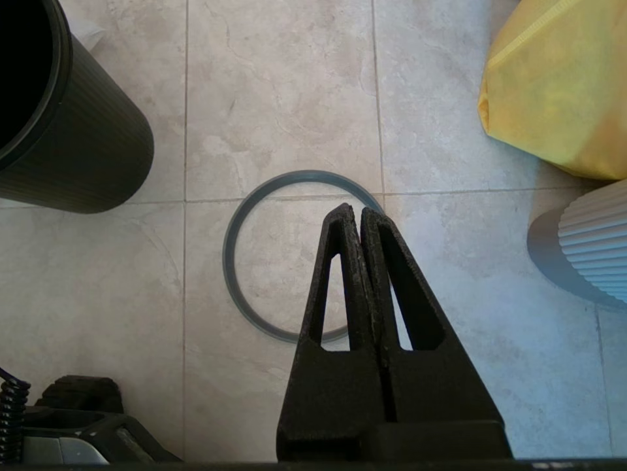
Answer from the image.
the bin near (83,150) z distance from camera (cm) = 48
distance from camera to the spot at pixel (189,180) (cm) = 66
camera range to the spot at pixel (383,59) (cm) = 67
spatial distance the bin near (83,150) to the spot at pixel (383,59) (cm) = 46
